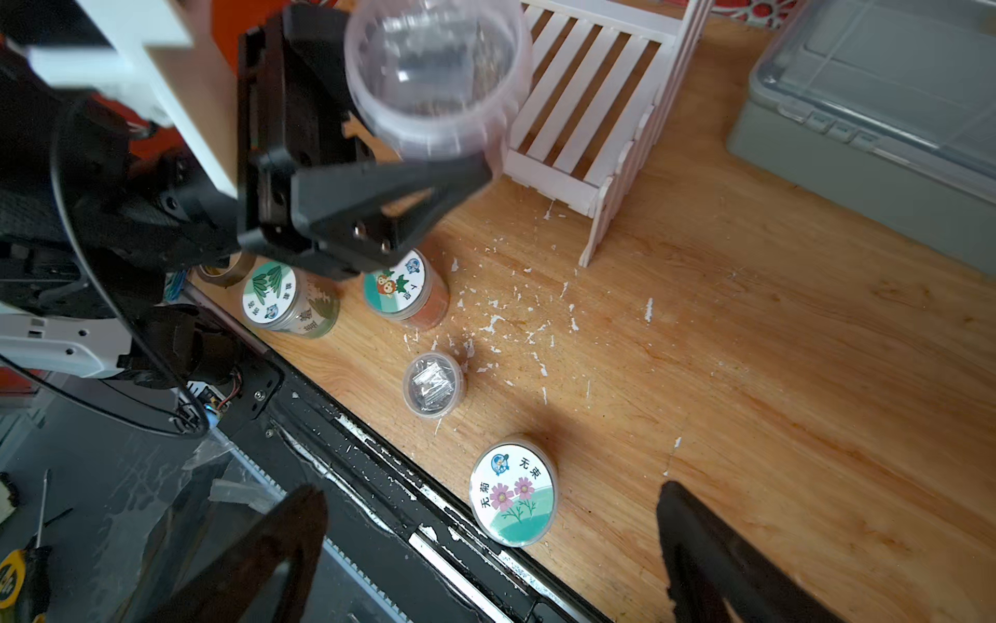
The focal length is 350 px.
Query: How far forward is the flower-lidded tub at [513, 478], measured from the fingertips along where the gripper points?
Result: Around 16.0 cm
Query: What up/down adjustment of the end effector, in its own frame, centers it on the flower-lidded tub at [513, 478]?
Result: Down: 19.2 cm
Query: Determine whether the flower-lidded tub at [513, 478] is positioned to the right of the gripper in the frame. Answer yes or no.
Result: Yes
